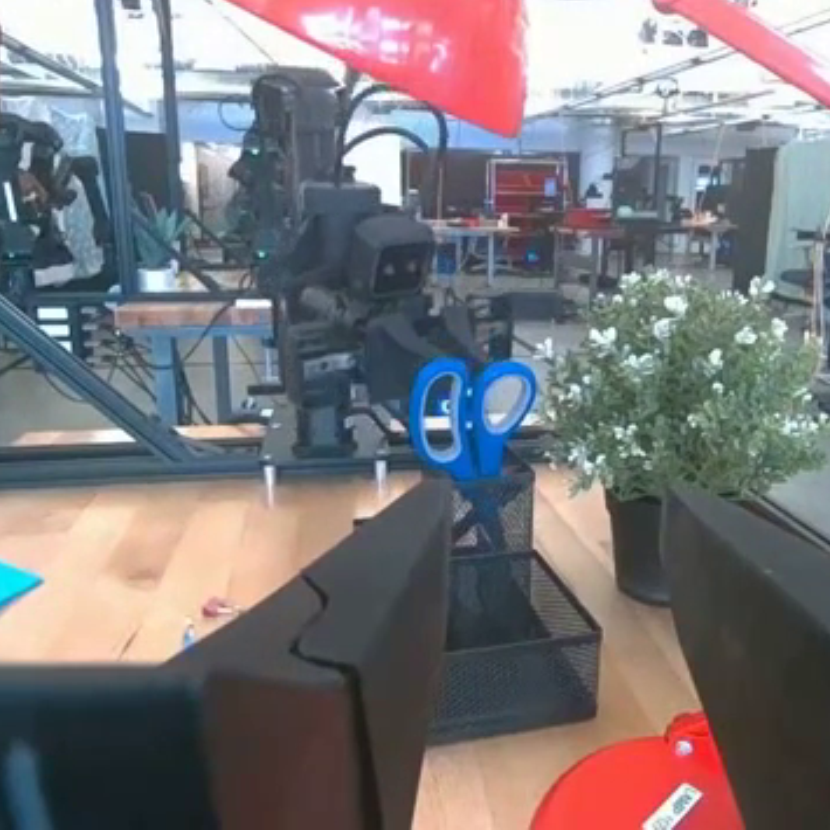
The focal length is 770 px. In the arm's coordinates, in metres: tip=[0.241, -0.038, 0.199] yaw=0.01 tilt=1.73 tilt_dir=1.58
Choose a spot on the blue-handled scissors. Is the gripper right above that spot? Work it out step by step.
Blue-handled scissors: pixel (471, 457)
Where the gripper would land: below the picture
Offset right in the picture ≈ -0.016 m
Offset up in the picture ≈ 0.340 m
Picture right, in the arm's axes = (cos(yaw), sin(yaw)) = (cos(0.01), sin(0.01)) = (1.000, 0.010)
Picture up, in the arm's axes = (-sin(yaw), cos(yaw)) = (-0.010, 1.000)
Move = offset right · picture right + offset up · picture up = -0.016 · (1.000, 0.010) + 0.340 · (-0.010, 1.000) = (-0.019, 0.340) m
Target = tip + move = (0.241, -0.038) + (-0.019, 0.340) = (0.222, 0.302) m
Length of the move = √((-0.019)² + 0.340²) = 0.341 m
Lined up (within 0.02 m)? 0.341 ≥ 0.02, so no
